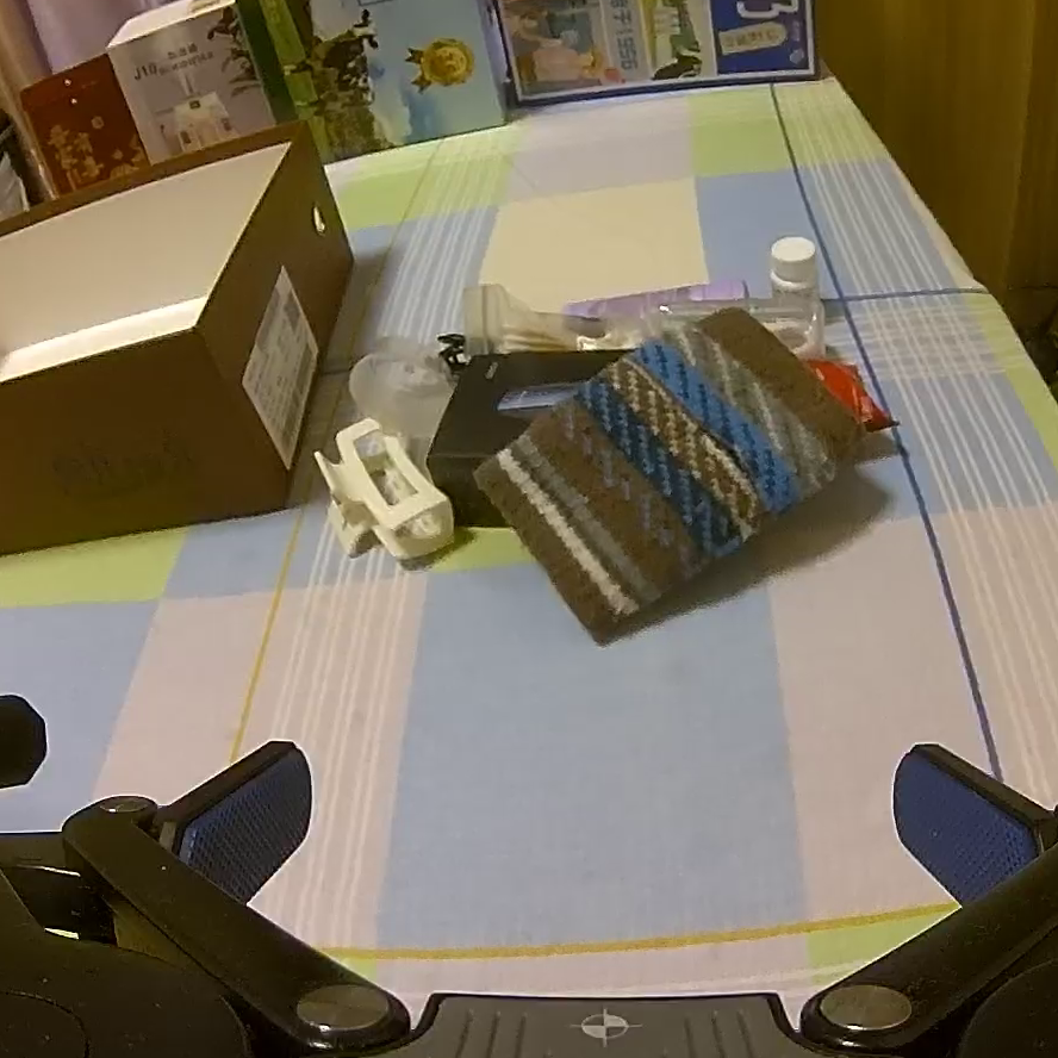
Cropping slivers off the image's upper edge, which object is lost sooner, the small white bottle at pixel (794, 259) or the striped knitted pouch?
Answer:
the small white bottle
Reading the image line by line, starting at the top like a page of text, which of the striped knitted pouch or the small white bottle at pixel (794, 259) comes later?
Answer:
the striped knitted pouch
